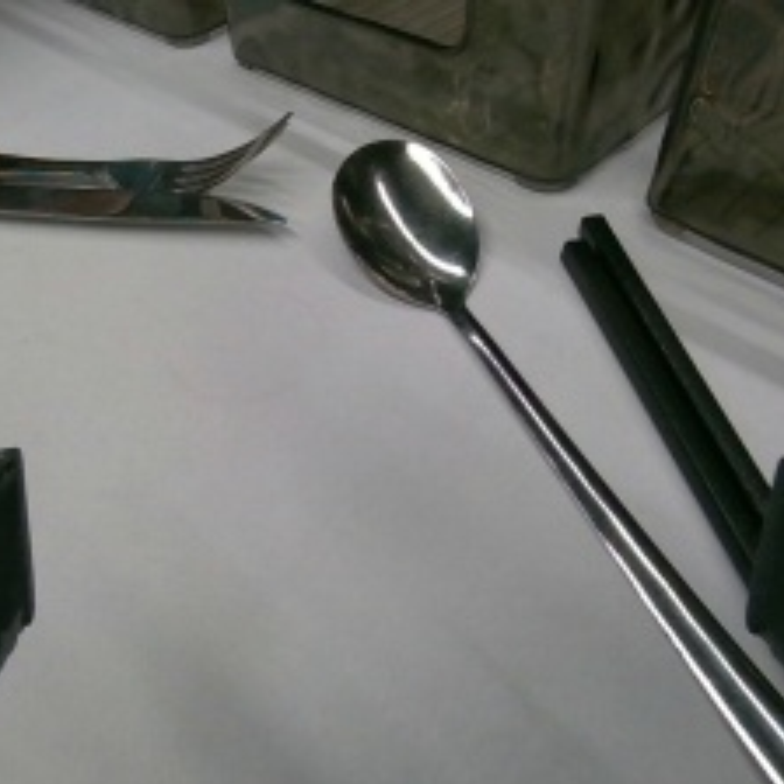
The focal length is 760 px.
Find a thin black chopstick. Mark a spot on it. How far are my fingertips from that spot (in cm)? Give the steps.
Where the fingertips would meet: pixel (371, 464), depth ≈ 11.2 cm
Thin black chopstick: pixel (726, 481), depth ≈ 14.5 cm
Forward = object depth - fingertip depth = 14.5 - 11.2 = 3.3 cm
Right of the fingertips ≈ 7.1 cm
Down from the fingertips ≈ 0.5 cm
Distance = sqrt(forward^2 + right^2 + down^2) = sqrt(3.3^2 + 7.1^2 + 0.5^2) = 7.8 cm
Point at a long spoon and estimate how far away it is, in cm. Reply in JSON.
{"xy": [400, 204], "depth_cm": 19.5}
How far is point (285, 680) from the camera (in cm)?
13.3
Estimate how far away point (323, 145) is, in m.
0.24
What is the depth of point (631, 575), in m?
0.14
